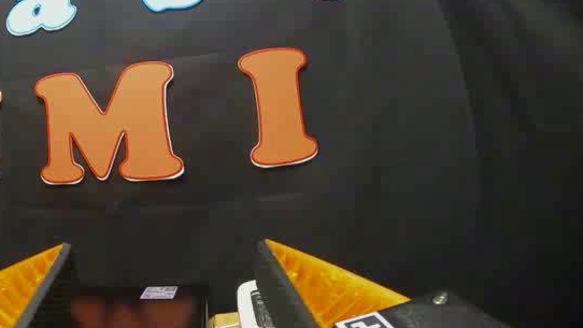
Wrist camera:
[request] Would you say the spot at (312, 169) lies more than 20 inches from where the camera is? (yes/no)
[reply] Yes
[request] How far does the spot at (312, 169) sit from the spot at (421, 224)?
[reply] Approx. 13.2 inches
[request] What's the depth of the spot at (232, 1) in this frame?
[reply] Approx. 30.3 inches
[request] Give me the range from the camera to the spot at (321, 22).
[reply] Approx. 31.8 inches
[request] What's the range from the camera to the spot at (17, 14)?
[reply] Approx. 25.7 inches
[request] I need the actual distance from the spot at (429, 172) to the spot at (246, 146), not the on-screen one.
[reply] Approx. 18.2 inches
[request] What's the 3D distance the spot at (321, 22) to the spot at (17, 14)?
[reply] Approx. 32.6 inches
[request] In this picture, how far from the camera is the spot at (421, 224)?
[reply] Approx. 32.9 inches
